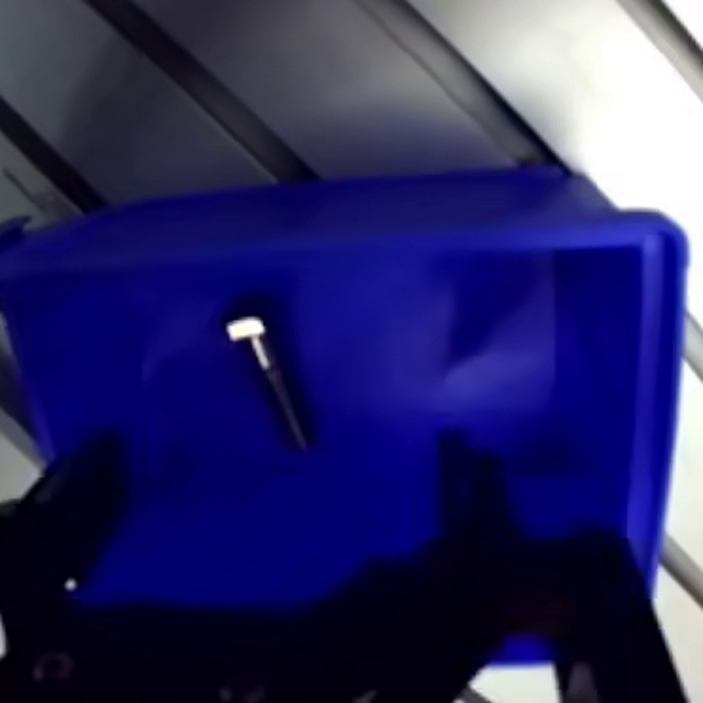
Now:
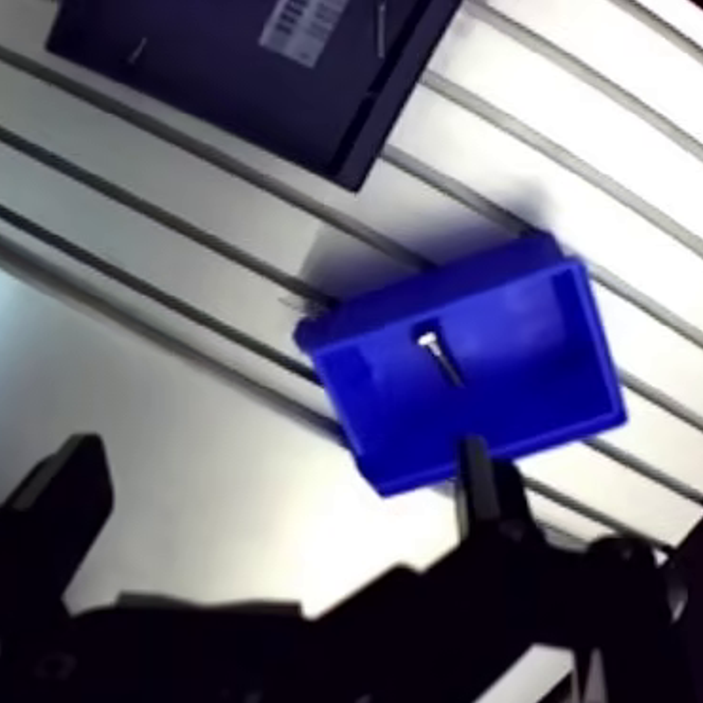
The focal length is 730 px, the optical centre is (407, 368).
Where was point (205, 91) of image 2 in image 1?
out of view
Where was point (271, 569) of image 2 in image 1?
out of view
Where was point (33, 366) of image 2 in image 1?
out of view
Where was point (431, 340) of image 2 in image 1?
[254, 332]
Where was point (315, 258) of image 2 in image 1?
[83, 105]
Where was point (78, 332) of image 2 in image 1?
out of view
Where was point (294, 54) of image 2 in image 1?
out of view
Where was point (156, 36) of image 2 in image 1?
out of view
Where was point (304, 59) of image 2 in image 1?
out of view
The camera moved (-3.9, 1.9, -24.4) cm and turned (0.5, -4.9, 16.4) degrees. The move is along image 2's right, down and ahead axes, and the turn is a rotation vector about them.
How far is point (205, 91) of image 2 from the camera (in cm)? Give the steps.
In image 1: out of view, so can't triangulate
Estimated depth ≈ 38.9 cm
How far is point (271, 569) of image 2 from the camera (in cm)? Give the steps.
In image 1: out of view, so can't triangulate
Estimated depth ≈ 52.7 cm
